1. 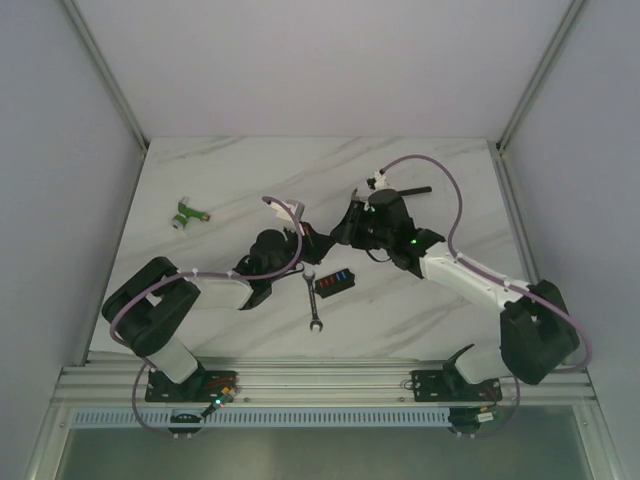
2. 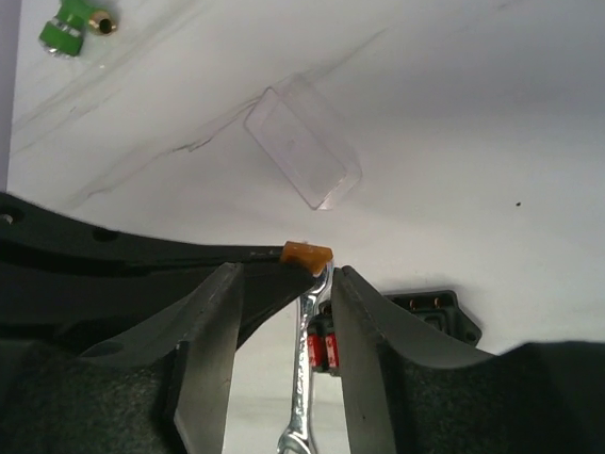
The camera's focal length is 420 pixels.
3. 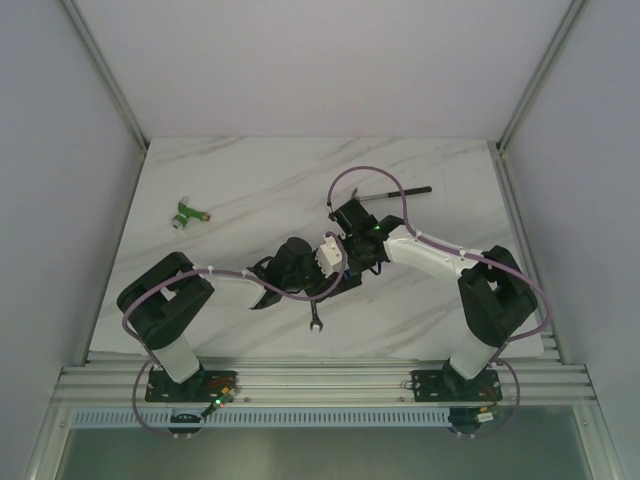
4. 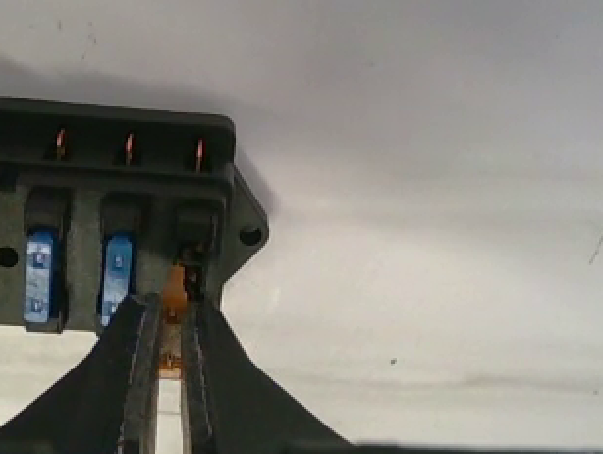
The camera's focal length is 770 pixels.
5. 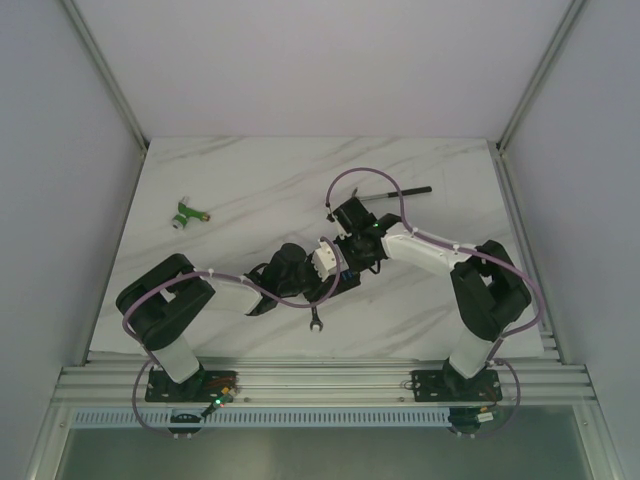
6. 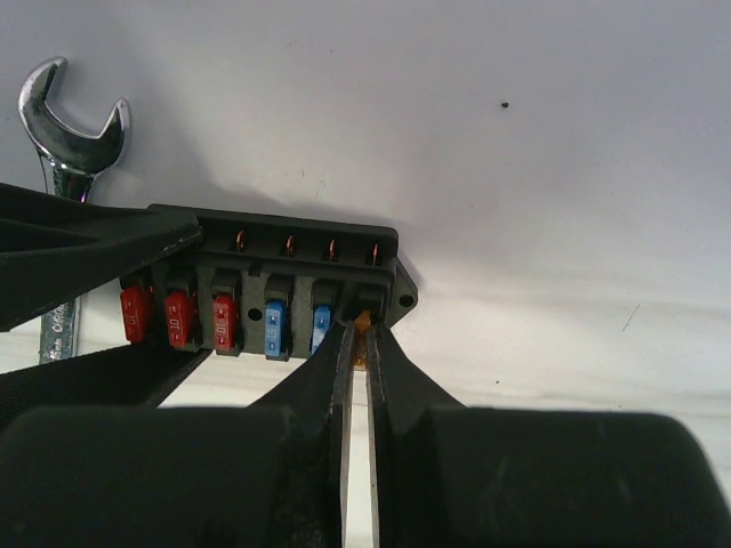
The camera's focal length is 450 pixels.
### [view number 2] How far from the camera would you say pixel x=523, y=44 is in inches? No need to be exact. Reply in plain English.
Approximately 9 inches.

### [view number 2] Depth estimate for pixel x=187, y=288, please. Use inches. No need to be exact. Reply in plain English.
About 6 inches from the camera.

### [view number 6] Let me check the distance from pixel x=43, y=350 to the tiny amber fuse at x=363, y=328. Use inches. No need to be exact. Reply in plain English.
Somewhere around 6 inches.

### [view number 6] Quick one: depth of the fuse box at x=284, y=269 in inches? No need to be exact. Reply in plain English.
About 6 inches from the camera.

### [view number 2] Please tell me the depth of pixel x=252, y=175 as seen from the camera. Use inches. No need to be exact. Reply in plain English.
The depth is 13 inches.

